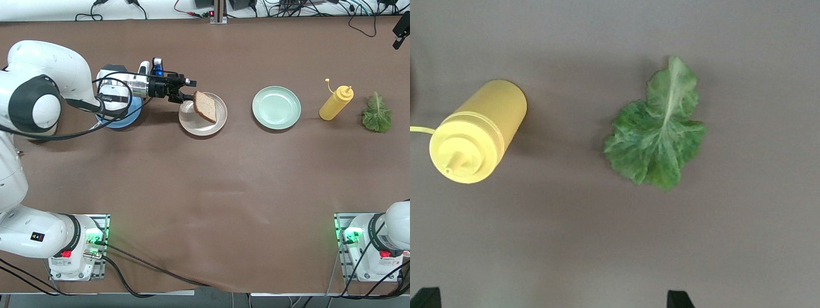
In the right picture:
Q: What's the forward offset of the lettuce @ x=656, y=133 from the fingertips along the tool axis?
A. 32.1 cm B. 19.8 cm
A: A. 32.1 cm
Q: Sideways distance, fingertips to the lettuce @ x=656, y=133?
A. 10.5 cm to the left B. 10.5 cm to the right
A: B. 10.5 cm to the right
